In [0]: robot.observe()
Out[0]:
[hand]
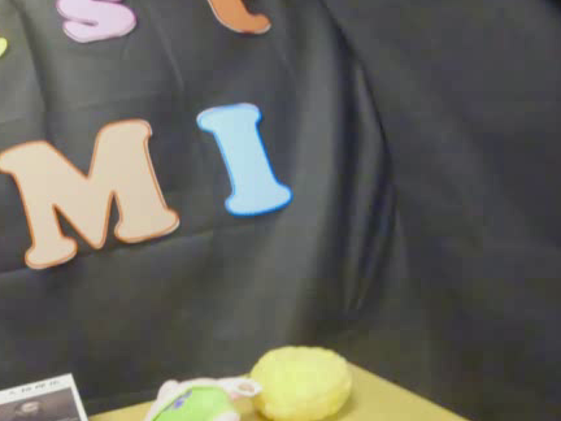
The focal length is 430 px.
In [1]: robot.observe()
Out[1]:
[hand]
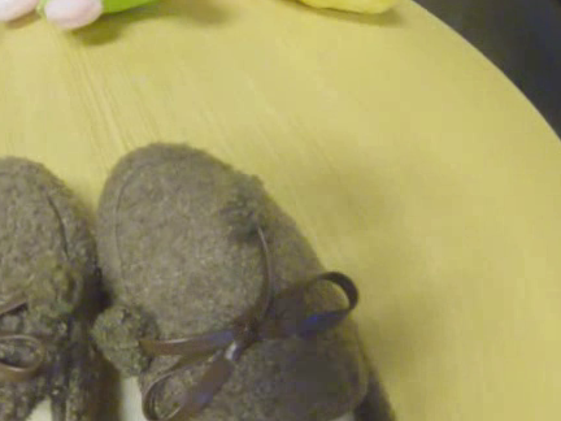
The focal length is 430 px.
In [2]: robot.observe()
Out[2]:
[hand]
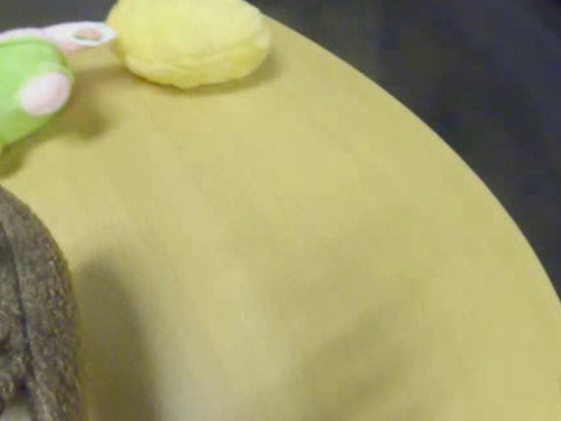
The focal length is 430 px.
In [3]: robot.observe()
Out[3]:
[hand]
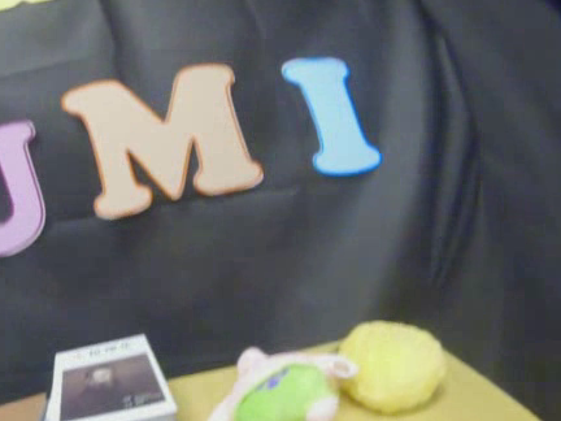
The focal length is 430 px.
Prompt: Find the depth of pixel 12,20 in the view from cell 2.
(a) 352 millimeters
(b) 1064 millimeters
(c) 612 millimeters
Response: c

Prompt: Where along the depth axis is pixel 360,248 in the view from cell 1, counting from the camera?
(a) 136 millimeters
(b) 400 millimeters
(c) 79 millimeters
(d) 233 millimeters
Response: d

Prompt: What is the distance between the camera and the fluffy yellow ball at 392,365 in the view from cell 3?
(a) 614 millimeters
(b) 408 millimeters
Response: a

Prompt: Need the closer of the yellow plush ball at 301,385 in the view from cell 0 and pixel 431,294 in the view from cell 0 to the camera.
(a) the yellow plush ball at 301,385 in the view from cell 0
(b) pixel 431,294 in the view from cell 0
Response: a

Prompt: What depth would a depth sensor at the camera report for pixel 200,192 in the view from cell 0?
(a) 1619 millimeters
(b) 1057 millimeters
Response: b

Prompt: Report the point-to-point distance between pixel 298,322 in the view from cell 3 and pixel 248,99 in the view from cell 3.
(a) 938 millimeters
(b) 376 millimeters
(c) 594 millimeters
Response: c

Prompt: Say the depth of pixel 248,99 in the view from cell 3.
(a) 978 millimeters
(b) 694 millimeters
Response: a

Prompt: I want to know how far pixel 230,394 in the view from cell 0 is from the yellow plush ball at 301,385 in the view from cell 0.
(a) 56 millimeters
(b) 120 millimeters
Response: b

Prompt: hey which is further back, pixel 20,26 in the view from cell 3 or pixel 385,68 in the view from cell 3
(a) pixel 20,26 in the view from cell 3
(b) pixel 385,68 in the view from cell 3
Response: b

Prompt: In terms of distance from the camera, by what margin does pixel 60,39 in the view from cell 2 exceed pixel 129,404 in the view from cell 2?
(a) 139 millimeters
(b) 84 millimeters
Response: a

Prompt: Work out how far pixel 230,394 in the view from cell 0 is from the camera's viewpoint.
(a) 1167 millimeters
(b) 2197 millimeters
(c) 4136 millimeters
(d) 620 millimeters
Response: d

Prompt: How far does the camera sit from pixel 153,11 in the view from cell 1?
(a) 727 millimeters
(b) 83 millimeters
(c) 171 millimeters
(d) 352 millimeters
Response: d

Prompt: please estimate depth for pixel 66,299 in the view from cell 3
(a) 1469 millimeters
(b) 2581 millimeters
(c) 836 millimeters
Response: c

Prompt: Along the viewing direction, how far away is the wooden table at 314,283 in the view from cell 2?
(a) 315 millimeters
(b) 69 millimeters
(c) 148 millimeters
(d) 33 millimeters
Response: a

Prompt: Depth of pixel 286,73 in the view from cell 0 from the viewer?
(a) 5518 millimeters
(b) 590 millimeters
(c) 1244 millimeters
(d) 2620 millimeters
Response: c

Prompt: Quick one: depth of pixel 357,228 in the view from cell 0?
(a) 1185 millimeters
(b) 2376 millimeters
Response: a

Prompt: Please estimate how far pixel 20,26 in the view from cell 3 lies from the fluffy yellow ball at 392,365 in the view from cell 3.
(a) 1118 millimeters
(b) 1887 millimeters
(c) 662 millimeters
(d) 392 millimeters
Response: a

